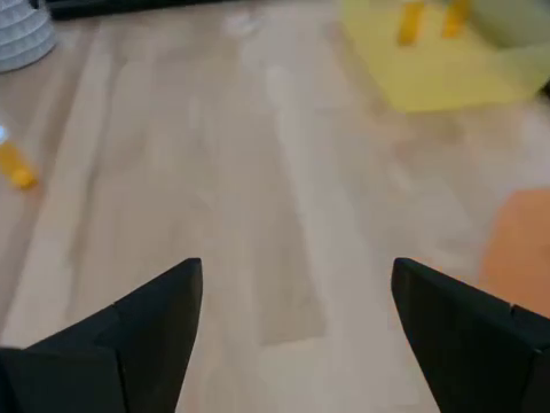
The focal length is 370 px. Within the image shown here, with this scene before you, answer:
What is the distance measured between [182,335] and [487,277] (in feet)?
0.880

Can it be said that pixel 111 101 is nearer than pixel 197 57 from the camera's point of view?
Yes

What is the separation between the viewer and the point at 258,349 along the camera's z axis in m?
0.254

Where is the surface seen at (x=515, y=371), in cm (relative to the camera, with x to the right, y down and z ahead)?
(4.0, 2.7, 6.3)

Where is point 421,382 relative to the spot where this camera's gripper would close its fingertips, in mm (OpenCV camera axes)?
(87, 93, 130)

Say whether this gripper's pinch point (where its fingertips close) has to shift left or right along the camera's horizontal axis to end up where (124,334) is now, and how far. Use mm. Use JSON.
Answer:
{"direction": "left", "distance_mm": 32}

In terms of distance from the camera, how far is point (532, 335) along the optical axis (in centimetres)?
6.3

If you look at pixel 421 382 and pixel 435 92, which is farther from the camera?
pixel 435 92

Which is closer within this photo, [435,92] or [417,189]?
[417,189]

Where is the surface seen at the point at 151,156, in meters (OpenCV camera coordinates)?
(-0.127, -0.051, 0.377)

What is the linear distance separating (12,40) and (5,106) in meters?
0.093

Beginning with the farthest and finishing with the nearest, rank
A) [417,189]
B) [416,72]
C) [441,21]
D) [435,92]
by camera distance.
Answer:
[441,21], [435,92], [416,72], [417,189]

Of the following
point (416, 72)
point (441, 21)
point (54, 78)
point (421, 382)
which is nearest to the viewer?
point (421, 382)

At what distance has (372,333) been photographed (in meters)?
0.260

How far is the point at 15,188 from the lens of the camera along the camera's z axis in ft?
1.154

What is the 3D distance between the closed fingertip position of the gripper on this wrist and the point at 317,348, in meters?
0.166

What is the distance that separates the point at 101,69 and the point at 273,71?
0.229 metres

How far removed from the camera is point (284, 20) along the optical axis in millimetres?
556

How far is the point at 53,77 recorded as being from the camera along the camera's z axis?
475mm

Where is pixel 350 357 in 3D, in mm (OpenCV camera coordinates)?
(50, 101, 250)

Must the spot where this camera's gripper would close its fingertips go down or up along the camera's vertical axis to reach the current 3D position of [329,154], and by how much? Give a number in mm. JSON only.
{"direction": "up", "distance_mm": 71}

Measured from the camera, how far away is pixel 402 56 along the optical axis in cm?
48.1

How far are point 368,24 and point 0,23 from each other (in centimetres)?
44.9

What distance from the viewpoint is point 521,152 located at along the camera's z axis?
0.368 m

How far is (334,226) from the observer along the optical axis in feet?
1.042

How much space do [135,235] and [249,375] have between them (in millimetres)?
152

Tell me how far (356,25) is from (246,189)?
0.282 metres
